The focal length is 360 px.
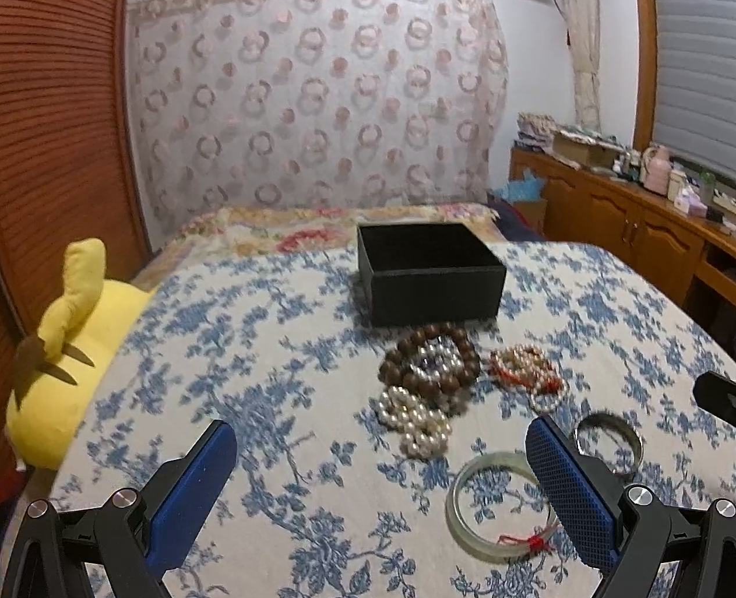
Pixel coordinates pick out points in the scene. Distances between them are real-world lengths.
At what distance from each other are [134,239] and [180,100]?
1150 millimetres

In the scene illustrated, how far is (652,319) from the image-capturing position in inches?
13.27

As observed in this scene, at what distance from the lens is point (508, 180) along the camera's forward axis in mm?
2290

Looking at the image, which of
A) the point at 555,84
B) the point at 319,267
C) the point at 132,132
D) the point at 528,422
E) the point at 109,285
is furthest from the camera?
the point at 555,84

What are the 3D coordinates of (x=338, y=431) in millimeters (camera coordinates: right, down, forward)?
(-21, 89, 232)

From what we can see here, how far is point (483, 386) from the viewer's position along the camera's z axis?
26.5 cm

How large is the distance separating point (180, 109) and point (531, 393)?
2.27 m

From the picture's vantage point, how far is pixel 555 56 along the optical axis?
181.9 cm

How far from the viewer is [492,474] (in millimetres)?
197

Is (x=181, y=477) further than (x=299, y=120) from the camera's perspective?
No

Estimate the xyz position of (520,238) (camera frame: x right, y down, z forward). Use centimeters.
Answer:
(58.1, -23.9, 127.3)

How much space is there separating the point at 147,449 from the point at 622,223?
1773 mm

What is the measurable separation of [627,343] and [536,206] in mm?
1770

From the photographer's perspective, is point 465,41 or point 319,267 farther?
point 465,41

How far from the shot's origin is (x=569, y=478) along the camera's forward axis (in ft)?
0.24

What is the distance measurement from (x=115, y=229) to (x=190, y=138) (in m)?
1.15

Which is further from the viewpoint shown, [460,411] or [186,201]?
[186,201]

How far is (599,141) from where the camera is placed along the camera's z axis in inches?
56.54

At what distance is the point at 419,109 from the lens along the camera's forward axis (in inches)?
77.35

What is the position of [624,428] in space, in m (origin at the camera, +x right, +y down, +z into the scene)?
(0.198, 0.098, 0.211)

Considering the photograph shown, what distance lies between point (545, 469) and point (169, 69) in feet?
7.85

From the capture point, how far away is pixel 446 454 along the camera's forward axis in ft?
0.70

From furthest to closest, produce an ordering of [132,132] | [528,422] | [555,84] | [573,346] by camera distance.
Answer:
[555,84], [132,132], [573,346], [528,422]
